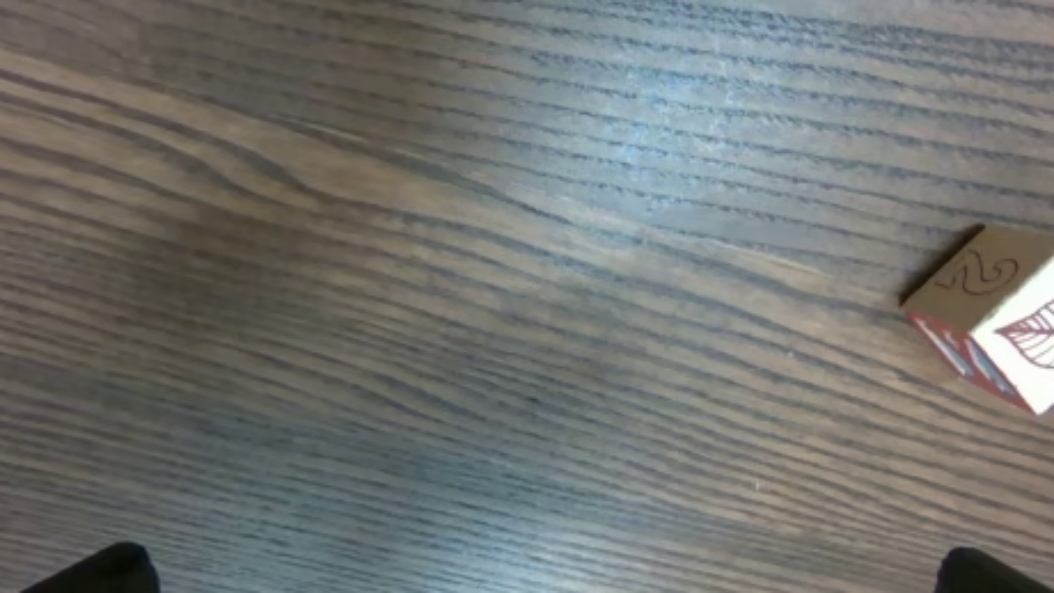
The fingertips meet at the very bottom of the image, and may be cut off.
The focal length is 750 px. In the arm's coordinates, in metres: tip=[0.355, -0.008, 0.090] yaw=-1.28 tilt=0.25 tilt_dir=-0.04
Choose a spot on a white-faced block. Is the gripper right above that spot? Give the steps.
White-faced block: at (1023, 314)
Where the gripper would land: (500, 372)
Gap right in the image ≈ 0.115 m
Gap up in the image ≈ 0.021 m
Image right, in the arm's axes = (cos(yaw), sin(yaw)) = (cos(-1.28), sin(-1.28)) = (0.287, -0.958)
Image up, in the arm's axes = (-sin(yaw), cos(yaw)) = (0.958, 0.287)
Move = gap right · image right + gap up · image up = 0.115 · (0.287, -0.958) + 0.021 · (0.958, 0.287) = (0.053, -0.104) m
Goal = tip + move = (0.355, -0.008) + (0.053, -0.104) = (0.408, -0.112) m
Distance to move = √(0.053² + (-0.104)²) = 0.117 m
Lined up (within 0.02 m)? 0.117 ≥ 0.02, so no
